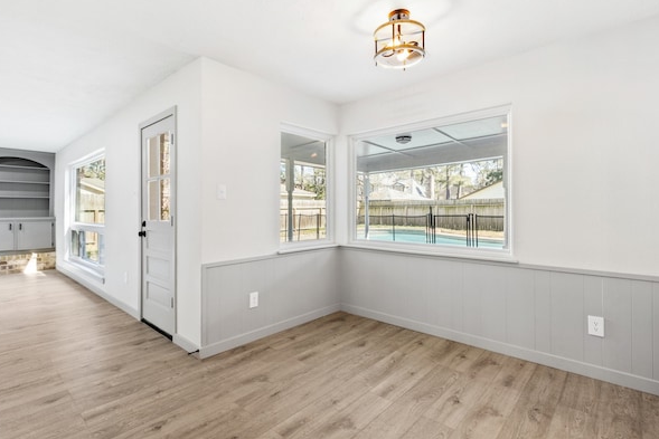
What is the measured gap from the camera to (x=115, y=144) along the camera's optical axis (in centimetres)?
422

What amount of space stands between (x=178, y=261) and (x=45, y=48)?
192cm

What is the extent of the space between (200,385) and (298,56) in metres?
2.54

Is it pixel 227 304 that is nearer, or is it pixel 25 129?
pixel 227 304

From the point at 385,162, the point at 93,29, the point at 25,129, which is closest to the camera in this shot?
the point at 93,29

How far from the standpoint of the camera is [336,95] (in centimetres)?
358

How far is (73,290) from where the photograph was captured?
508 centimetres

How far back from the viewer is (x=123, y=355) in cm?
280

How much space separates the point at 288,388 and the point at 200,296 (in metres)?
1.03

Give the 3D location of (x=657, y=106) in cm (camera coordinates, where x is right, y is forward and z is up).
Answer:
(208, 204, 72)

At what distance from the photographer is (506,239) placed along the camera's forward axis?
276 cm

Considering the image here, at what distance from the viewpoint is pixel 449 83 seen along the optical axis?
9.73ft

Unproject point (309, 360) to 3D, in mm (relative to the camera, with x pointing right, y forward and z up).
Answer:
(-154, 2670, -1109)

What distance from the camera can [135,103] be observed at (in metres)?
3.70

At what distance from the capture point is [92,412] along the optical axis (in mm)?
2033

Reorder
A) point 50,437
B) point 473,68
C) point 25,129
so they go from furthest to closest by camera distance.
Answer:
point 25,129 > point 473,68 > point 50,437

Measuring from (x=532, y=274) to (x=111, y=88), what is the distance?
4233 millimetres

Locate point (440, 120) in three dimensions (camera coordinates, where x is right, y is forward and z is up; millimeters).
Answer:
(1036, 3074, 929)

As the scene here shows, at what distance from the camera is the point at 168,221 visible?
10.3ft

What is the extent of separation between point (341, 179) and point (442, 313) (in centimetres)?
180

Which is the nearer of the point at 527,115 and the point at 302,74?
the point at 527,115

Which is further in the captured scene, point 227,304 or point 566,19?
point 227,304

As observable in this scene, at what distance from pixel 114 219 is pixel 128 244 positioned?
23.0 inches
